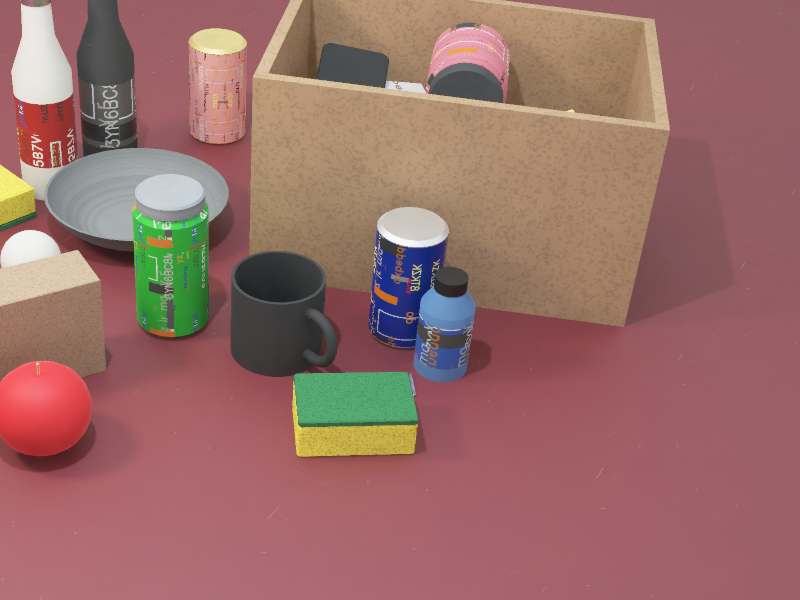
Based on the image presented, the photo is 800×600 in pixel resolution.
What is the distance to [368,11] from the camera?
1360 millimetres

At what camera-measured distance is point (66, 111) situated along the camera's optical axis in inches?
51.62

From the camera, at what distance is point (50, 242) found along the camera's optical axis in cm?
120.4

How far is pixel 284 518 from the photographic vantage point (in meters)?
1.002

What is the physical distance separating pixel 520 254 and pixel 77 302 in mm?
421

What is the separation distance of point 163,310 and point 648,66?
0.529 metres

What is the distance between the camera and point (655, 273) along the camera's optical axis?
1341 millimetres

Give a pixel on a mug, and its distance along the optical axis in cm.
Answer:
[279,325], 111.2 cm

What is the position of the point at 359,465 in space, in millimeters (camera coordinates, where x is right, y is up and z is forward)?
(-34, -139, 1059)

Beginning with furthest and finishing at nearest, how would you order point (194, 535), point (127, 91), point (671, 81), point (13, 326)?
point (671, 81)
point (127, 91)
point (13, 326)
point (194, 535)

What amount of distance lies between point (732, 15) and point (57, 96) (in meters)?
1.124

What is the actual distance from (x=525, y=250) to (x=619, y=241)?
0.295ft

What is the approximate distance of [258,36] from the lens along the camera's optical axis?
1749mm

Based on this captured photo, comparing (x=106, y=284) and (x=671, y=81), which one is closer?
(x=106, y=284)

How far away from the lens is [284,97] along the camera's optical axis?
1153 mm

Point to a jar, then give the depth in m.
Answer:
(171, 255), 1.119 m

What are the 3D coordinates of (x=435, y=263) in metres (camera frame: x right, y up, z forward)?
(0.032, 0.033, 1.145)

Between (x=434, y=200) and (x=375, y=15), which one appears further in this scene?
(x=375, y=15)

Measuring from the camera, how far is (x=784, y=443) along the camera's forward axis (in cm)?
113.0
